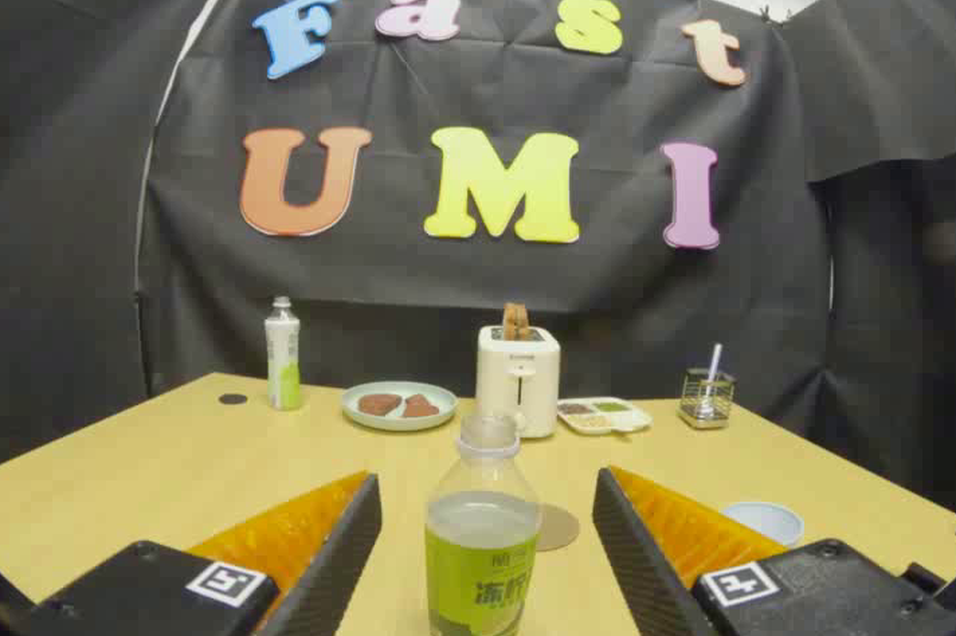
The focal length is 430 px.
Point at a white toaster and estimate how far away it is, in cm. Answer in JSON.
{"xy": [518, 379], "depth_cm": 61.9}
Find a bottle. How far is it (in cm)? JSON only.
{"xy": [482, 545], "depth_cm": 17.0}
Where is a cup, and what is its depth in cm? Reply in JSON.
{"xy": [763, 519], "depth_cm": 25.2}
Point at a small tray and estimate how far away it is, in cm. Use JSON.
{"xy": [604, 417], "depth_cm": 68.8}
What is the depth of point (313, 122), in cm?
85.5
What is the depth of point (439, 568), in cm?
17.8
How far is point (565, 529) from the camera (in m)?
0.38
